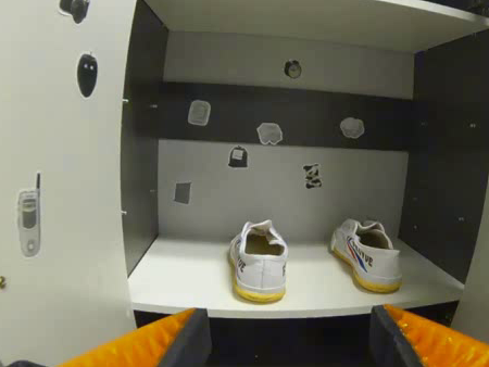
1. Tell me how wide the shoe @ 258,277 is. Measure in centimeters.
About 7 centimetres across.
